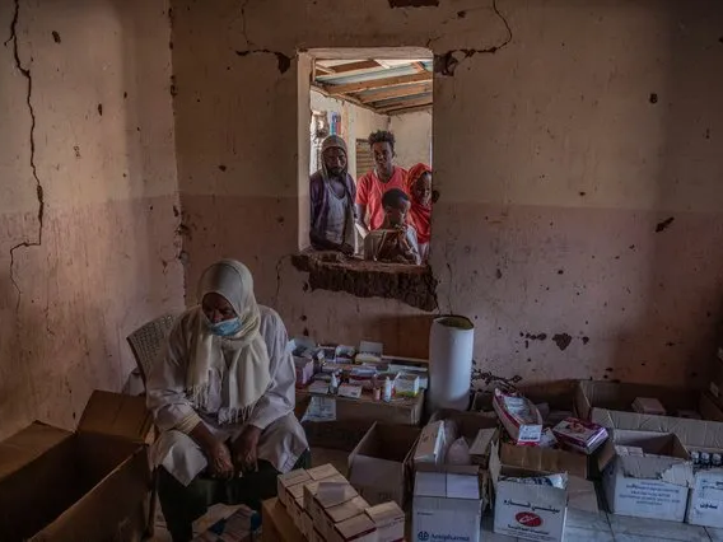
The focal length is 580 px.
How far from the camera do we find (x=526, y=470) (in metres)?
2.26

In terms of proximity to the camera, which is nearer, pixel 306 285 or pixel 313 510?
pixel 313 510

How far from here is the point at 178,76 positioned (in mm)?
3066

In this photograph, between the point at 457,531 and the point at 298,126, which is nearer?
the point at 457,531

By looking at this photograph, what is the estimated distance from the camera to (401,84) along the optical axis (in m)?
5.29

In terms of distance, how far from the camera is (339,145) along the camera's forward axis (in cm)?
356

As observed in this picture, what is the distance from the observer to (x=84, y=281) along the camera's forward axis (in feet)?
8.26

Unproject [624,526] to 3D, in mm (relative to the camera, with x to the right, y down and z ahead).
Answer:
(1032, 1002, 2258)

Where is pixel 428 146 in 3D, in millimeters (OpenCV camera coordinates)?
(1038, -1926, 9000)

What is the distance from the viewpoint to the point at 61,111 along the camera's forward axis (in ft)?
7.62

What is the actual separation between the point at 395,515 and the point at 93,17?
2.33 metres

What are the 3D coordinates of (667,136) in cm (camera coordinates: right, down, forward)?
(138, -61, 259)

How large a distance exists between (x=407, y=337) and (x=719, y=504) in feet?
5.06

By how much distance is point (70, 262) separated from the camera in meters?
2.42

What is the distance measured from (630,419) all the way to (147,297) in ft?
7.82

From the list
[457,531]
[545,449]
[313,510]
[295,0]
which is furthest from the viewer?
[295,0]

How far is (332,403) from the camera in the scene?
2.77 m

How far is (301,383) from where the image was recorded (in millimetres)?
2842

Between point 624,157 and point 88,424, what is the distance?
248 cm

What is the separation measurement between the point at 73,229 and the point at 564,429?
2.24m

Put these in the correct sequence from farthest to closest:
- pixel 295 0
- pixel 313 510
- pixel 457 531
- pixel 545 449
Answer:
pixel 295 0, pixel 545 449, pixel 457 531, pixel 313 510

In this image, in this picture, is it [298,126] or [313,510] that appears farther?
[298,126]

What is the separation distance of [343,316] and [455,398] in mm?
748
